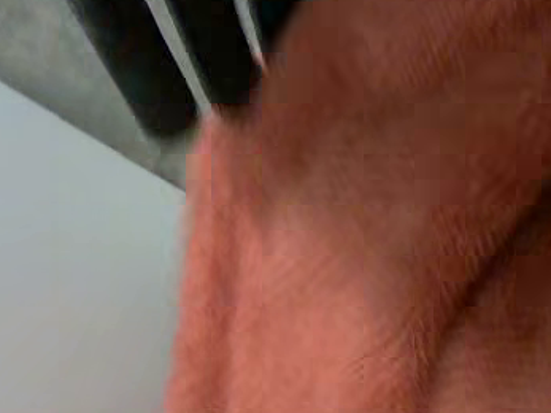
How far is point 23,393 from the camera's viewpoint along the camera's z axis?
37.2 cm

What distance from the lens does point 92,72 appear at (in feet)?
1.639

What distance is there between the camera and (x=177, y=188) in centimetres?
52.3

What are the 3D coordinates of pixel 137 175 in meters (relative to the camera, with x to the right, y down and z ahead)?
(-0.105, -0.024, 0.500)

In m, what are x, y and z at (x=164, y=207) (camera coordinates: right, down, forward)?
(-0.082, 0.000, 0.489)

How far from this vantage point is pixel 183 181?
1.729 feet

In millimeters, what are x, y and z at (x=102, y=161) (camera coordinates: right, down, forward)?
(-127, -34, 487)

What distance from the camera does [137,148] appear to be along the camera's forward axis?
20.55 inches

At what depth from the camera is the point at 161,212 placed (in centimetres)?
48.5

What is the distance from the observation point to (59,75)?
1.638 feet

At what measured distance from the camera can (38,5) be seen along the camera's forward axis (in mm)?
482

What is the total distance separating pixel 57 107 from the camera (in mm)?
507
